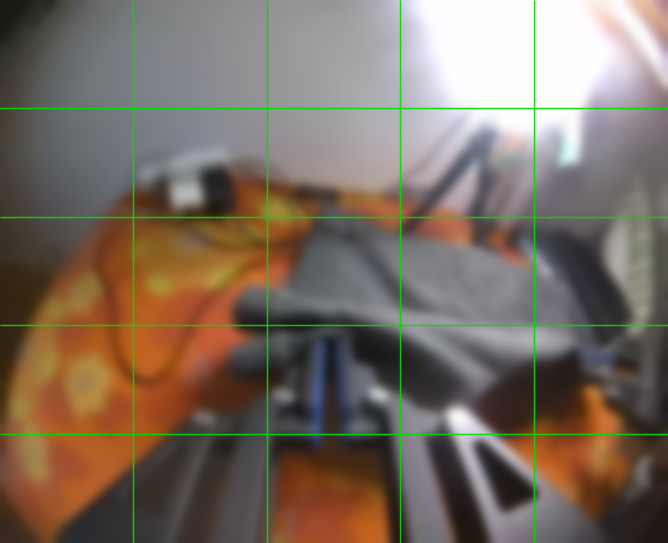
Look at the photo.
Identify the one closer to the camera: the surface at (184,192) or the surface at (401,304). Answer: surface at (401,304)
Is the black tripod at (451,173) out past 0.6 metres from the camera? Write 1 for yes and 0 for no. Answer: 0
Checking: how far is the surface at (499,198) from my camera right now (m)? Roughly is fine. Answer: 0.36
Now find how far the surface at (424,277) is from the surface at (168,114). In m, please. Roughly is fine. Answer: 0.45
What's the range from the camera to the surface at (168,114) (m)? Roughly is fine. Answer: 0.29
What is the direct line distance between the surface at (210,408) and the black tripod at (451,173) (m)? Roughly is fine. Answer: 0.34
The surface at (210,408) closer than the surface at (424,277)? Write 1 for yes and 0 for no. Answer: 1
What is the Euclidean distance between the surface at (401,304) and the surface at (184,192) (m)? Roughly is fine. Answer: 0.30
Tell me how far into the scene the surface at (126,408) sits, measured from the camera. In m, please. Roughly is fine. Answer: 0.13
